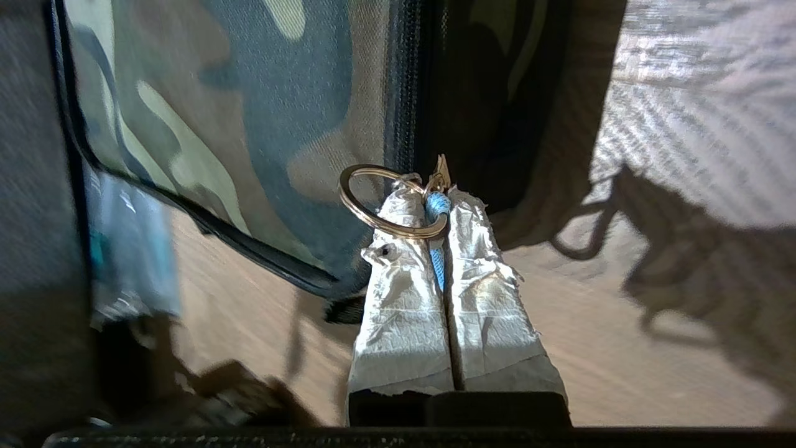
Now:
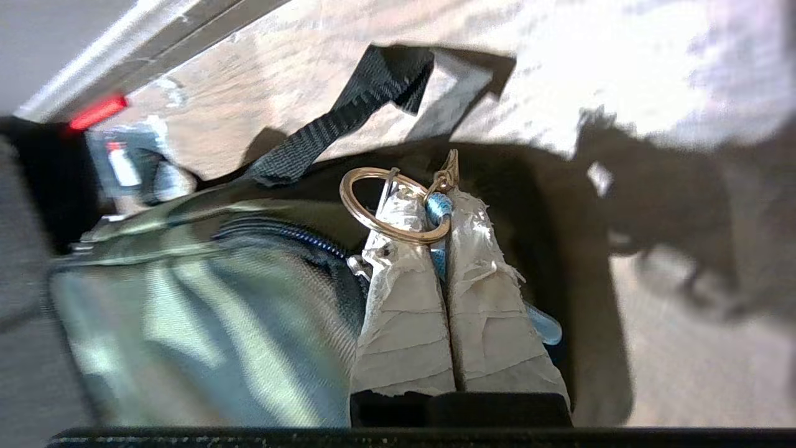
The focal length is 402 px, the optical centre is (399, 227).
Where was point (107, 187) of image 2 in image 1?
out of view
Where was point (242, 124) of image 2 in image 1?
out of view
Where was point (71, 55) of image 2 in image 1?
out of view
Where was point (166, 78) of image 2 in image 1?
out of view
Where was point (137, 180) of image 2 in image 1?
out of view
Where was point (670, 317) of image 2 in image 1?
[649, 118]
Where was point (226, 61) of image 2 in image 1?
out of view
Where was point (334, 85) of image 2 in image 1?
out of view
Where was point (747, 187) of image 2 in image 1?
out of view
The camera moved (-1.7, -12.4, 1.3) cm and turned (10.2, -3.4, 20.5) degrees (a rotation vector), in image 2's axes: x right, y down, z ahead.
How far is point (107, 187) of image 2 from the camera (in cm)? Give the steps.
In image 1: out of view, so can't triangulate
Depth: about 59.7 cm
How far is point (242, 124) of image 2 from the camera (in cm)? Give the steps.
In image 1: out of view, so can't triangulate
Depth: about 38.7 cm
